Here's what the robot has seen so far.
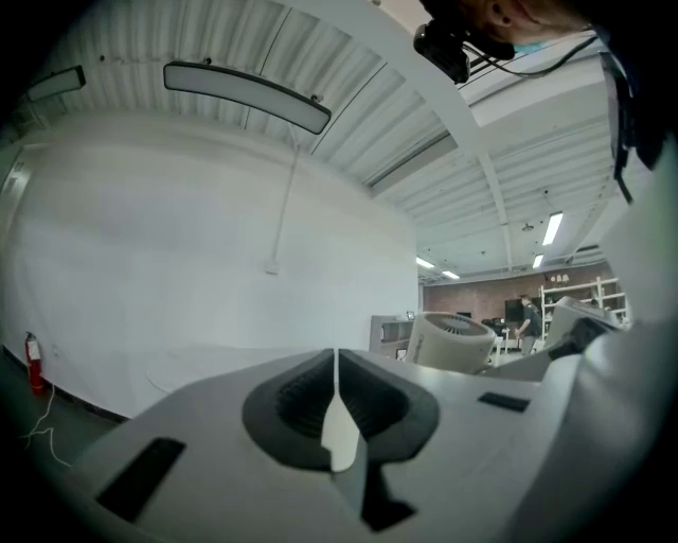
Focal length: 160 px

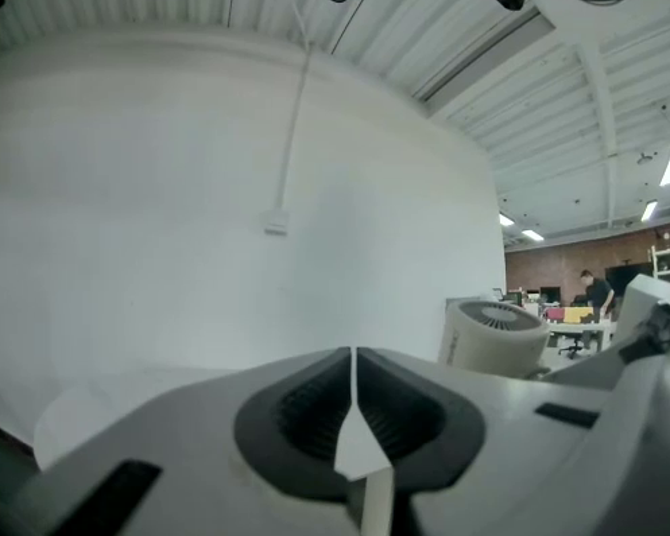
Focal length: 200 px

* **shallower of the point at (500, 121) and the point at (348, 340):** The point at (348, 340)
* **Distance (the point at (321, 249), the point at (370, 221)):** 0.30 metres
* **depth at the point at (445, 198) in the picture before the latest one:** 1.93 metres
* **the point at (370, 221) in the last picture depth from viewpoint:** 0.98 metres
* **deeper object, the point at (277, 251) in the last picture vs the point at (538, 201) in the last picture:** The point at (538, 201) in the last picture
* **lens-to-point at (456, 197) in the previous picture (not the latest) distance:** 1.85 metres
